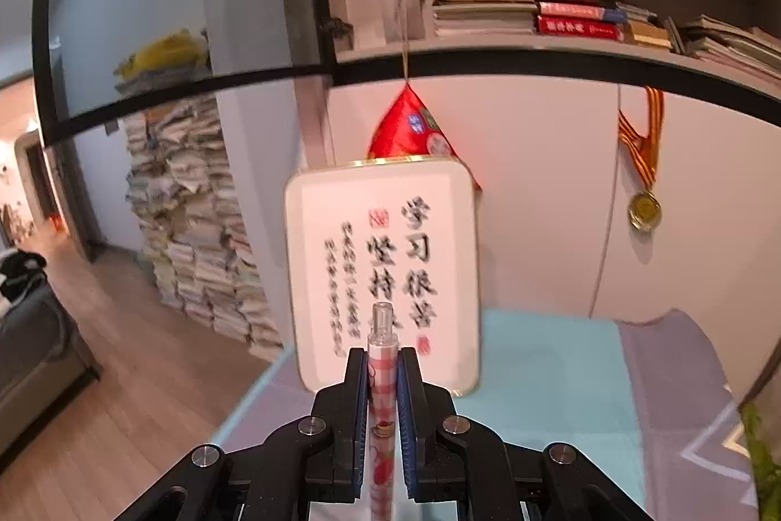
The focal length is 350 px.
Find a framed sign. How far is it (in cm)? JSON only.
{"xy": [378, 229], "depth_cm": 33.7}
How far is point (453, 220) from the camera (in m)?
0.327
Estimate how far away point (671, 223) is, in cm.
43.5
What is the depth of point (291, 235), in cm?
34.9
